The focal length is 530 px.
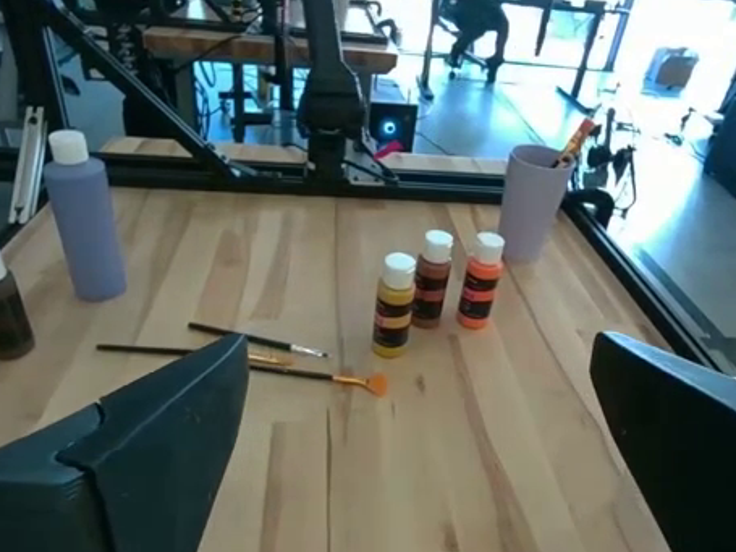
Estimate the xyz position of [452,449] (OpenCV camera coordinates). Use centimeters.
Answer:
(6.7, 13.7, 41.4)

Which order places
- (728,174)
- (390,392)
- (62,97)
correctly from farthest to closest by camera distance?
(728,174) → (62,97) → (390,392)

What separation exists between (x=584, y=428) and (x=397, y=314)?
187 mm

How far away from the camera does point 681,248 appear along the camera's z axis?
8.154 ft

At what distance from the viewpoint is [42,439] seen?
0.065 metres

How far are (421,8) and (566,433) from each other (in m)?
3.966

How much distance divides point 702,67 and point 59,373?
5.173m

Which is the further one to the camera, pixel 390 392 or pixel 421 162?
pixel 421 162

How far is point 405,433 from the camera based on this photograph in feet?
1.393

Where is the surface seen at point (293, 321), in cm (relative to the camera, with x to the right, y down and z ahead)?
(-7.4, 4.5, 53.0)

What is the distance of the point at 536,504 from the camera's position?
379mm

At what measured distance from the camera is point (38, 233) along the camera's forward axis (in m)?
0.625

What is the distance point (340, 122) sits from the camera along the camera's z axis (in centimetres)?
70.5

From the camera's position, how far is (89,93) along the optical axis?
271.5 centimetres

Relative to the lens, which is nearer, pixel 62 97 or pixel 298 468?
pixel 298 468

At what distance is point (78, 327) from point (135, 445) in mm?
494

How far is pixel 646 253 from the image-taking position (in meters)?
2.413

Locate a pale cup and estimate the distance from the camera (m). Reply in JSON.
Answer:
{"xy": [532, 203], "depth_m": 0.615}
